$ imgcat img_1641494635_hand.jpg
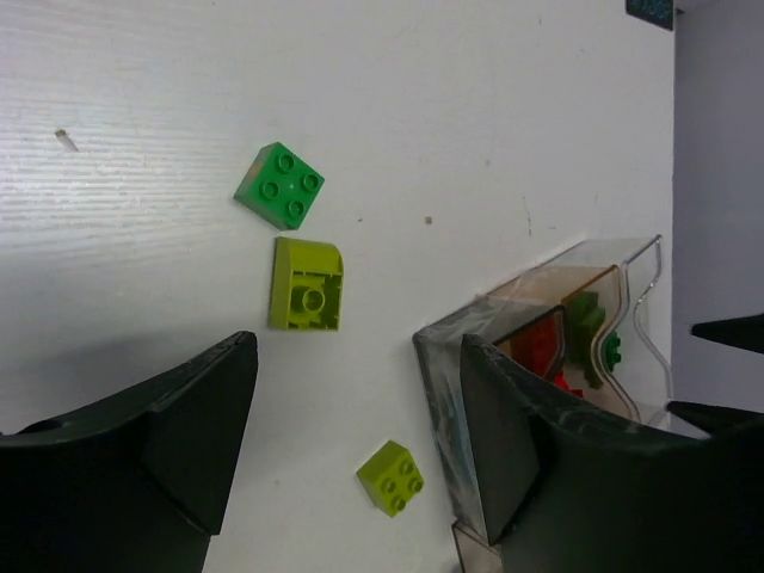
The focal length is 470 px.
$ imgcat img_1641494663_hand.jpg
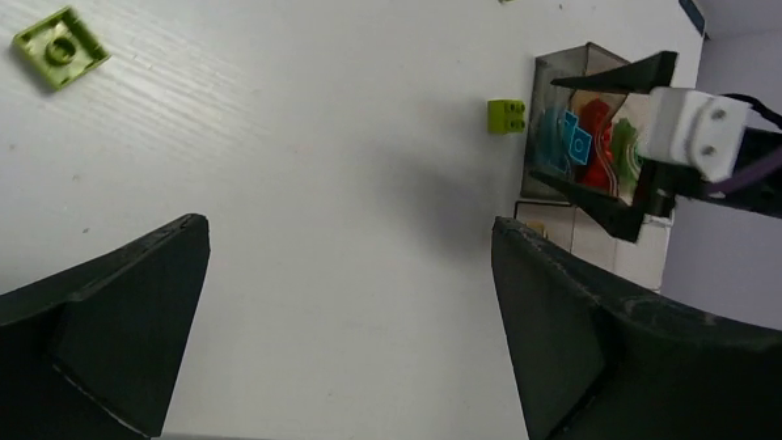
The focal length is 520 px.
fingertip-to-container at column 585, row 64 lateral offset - right: 21.5cm
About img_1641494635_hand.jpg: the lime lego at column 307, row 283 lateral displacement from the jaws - left: 2.9cm
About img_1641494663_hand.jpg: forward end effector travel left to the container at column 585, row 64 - 31.4cm
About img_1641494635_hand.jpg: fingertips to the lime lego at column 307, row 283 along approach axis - 7.4cm
